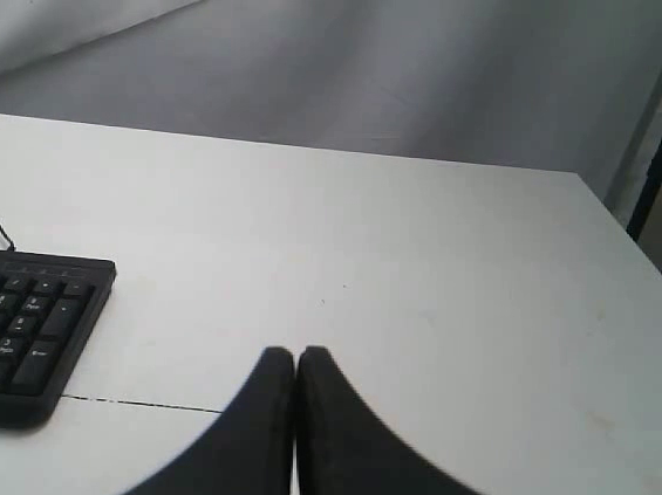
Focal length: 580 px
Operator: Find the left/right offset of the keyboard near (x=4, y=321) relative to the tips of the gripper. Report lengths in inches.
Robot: left 7
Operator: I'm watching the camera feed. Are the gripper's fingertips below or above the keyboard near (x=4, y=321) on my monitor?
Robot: below
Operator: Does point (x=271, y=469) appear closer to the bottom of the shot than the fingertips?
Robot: yes
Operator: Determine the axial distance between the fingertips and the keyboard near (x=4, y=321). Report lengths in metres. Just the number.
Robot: 0.22
